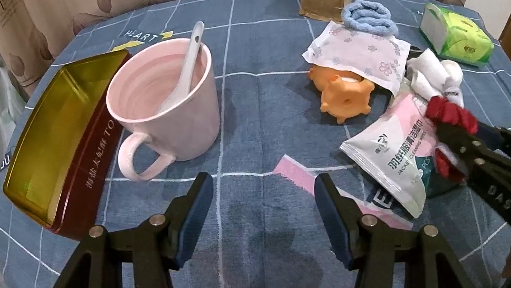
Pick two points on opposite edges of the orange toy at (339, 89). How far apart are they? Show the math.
Physical size ≈ 4.3 cm
Opposite edges: (334, 117), (343, 70)
Size in the image = √((343 - 334)² + (117 - 70)²) = 48 px
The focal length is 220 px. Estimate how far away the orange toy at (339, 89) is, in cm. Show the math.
Distance from the camera = focal length · physical size / size in the image = 220 · 4.3 / 48 = 19.7 cm
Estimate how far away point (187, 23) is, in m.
0.35
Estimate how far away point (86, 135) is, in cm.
16.5
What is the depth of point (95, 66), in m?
0.26
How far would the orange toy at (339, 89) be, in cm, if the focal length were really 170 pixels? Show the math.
Distance from the camera = focal length · physical size / size in the image = 170 · 4.3 / 48 = 15.2 cm
